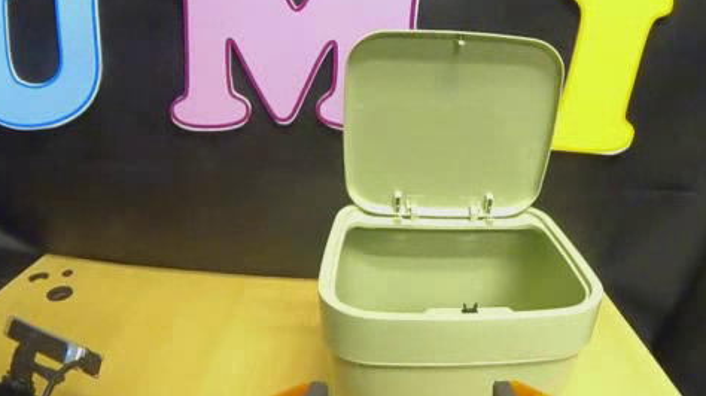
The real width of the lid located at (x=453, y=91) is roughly 19.2 cm.
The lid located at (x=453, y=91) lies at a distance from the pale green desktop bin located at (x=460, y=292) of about 26.2 cm.
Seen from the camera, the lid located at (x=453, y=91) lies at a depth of 41.0 cm.
